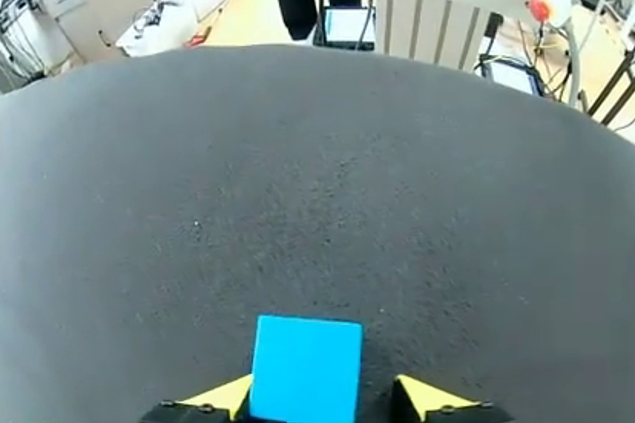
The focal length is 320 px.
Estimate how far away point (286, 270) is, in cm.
12.9
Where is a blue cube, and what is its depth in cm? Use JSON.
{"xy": [307, 367], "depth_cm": 8.8}
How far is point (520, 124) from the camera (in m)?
0.144
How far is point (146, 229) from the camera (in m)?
0.141
